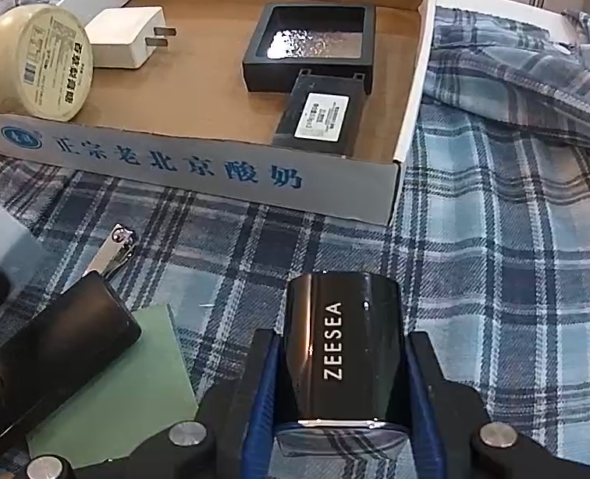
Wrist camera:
<question>The long black case at (2, 394) closer than the small black box at (326, 117)?</question>
<answer>yes</answer>
<question>which one is more distant the green card at (127, 386) or the black ZEESEA box at (342, 363)</question>
<answer>green card</answer>
<question>Find the depth of the cream round tin at (30, 70). Report lengths in millimetres. Number only.</question>
<answer>207</answer>
<question>Could you figure out which of pixel (479, 172) and the white charger plug at (127, 37) is farther away?</question>
<answer>white charger plug at (127, 37)</answer>
<question>Which is farther from the spot the photo was taken from, pixel (552, 393) or the black square frame case at (310, 47)?</question>
<answer>black square frame case at (310, 47)</answer>
<question>How much extra distance from the camera does pixel (307, 133) have compared with pixel (534, 317) in millimetres? Number only.</question>
<answer>40</answer>
<question>Any idea how far the long black case at (2, 394) is from the shallow cardboard tray at (197, 168) in millimetres? Number only.</question>
<answer>119</answer>
